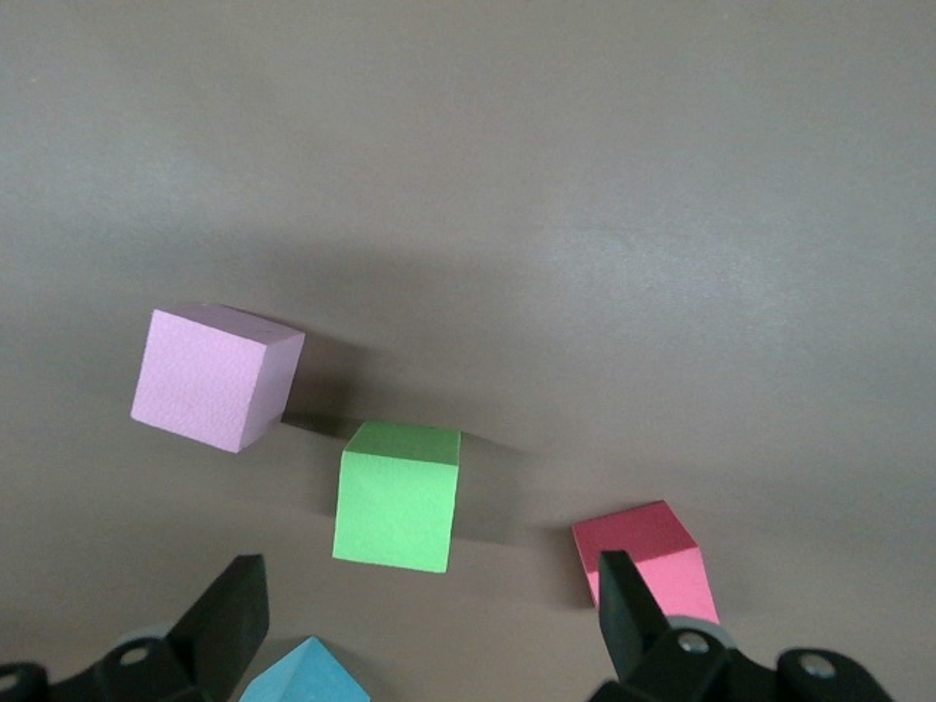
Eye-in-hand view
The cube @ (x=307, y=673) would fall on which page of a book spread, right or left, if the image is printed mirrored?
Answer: Right.
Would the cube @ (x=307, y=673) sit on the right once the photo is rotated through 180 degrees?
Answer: Yes.
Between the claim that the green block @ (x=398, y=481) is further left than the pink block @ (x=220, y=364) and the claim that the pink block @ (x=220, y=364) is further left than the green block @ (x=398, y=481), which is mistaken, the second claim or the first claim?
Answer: The first claim.
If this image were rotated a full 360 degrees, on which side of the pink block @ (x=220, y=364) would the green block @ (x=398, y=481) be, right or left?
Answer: Right.
